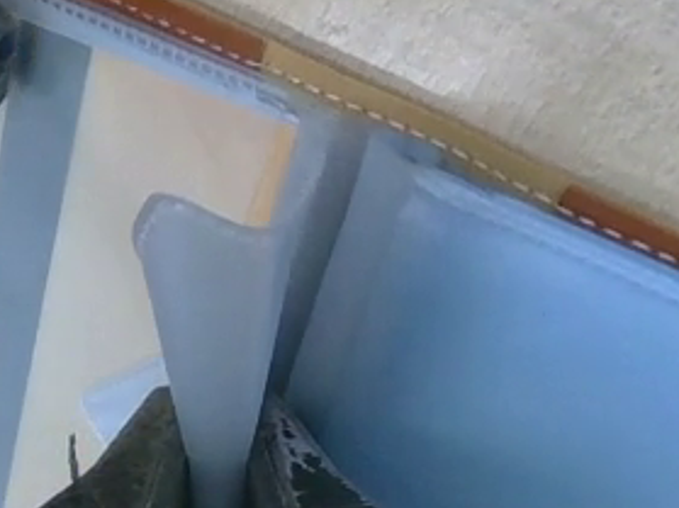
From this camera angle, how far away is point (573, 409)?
0.131 meters

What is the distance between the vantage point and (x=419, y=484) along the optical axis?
0.144m

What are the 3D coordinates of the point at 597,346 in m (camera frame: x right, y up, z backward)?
(0.030, -0.011, -0.129)

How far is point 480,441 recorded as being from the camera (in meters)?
0.138

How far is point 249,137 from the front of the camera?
14.1cm

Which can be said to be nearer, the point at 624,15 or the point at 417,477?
the point at 624,15

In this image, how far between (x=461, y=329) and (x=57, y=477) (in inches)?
3.10

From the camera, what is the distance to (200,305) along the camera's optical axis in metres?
0.147

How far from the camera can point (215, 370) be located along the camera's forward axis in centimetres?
14.3

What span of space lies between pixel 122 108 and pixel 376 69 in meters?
0.037

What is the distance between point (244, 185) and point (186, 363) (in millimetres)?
26

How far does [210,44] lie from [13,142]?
0.038 meters

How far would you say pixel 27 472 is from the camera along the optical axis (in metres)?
0.178

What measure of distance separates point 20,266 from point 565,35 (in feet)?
0.297

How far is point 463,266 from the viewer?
134mm

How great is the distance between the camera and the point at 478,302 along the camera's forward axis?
0.442 ft

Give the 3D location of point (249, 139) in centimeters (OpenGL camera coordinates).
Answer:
(-1.2, 1.5, -14.1)

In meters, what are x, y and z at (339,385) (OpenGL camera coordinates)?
(0.000, -0.018, -0.146)

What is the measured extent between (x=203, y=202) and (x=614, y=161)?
0.055m
